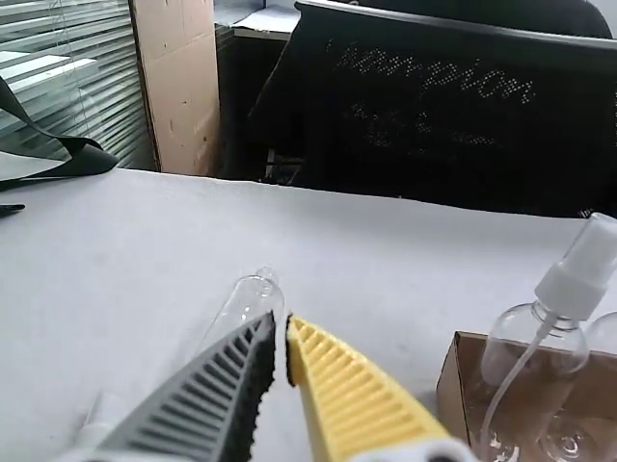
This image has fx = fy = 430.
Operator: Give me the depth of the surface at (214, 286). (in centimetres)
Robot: 34.2 centimeters.
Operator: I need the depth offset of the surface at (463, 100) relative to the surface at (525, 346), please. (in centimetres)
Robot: By about 33.3 centimeters.
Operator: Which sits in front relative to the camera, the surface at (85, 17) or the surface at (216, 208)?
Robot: The surface at (216, 208).
